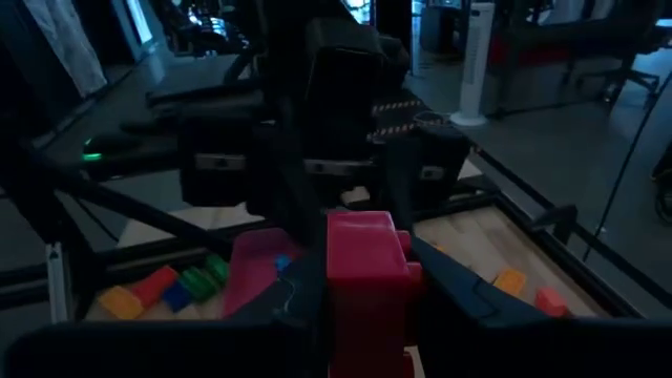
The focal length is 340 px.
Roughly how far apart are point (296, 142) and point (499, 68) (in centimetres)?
328.1

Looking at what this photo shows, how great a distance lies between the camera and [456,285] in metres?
0.072

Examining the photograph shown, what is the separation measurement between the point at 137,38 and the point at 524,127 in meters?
4.960

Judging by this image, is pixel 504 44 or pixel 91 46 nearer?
pixel 504 44

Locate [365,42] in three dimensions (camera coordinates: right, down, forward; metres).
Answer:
(0.016, -0.090, 0.206)

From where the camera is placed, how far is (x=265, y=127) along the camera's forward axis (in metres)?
0.193

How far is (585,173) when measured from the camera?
2195mm

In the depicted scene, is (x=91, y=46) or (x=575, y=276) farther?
(x=91, y=46)

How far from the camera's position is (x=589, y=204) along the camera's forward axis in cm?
194.3

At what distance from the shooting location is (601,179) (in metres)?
2.140

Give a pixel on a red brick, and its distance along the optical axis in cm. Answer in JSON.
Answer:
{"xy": [366, 275], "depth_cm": 7.6}

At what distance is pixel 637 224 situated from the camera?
1776mm

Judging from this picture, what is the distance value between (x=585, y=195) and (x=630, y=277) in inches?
25.46

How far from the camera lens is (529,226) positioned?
22.65 inches

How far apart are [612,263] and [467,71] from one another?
178.7cm

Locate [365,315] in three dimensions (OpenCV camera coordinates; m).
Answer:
(0.006, 0.029, 0.078)

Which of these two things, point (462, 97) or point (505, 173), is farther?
point (462, 97)

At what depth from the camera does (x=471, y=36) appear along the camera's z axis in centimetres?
263.6
